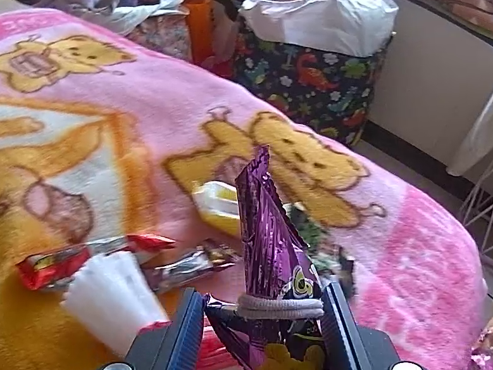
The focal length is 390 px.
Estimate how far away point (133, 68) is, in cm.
51.3
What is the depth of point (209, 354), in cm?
18.0
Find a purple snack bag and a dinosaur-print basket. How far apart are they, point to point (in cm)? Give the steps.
Purple snack bag: at (280, 351), depth: about 11.6 cm
Dinosaur-print basket: at (326, 91), depth: about 118.0 cm
Offset in the image plane: about 46.1 cm
Depth offset = 118.0 - 11.6 = 106.4 cm
Distance = sqrt(offset in the image plane^2 + depth offset^2) = sqrt(46.1^2 + 106.4^2) = 116.0 cm
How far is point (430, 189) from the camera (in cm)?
150.4
